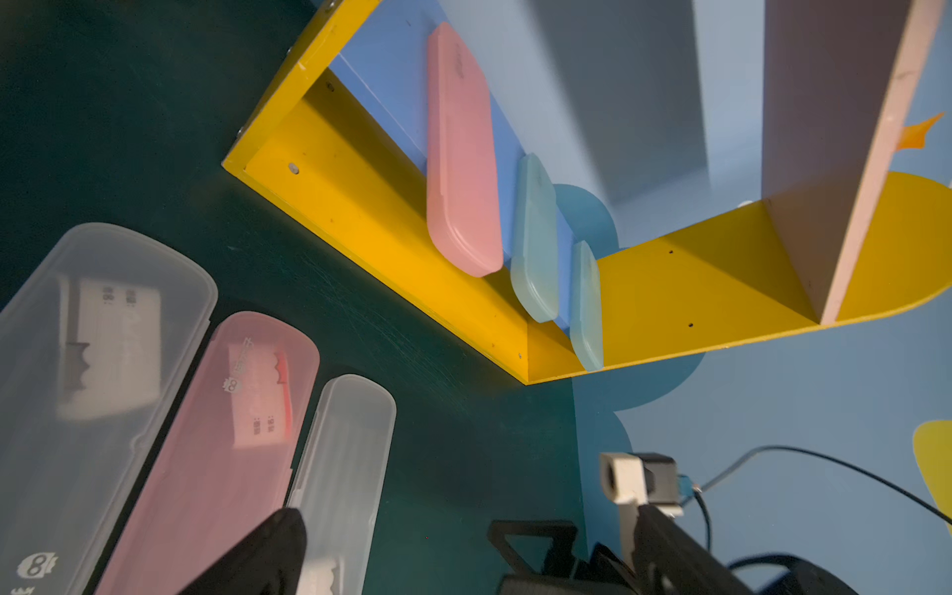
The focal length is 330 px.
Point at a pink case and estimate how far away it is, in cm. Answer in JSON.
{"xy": [219, 478], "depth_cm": 21.1}
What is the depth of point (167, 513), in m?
0.188
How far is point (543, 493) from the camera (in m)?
0.575
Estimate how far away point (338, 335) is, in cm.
32.0
